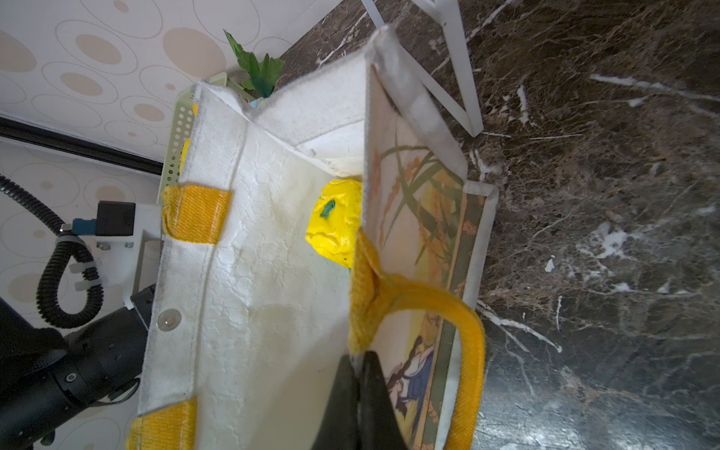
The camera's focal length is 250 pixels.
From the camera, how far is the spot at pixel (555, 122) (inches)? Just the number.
9.6
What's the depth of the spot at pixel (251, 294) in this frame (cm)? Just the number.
21.6
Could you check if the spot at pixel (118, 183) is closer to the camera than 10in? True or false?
False.
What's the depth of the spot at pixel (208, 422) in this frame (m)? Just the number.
0.186
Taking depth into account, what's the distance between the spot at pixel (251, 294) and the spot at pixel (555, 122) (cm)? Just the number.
32.0
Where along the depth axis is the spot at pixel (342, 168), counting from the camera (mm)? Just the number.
201
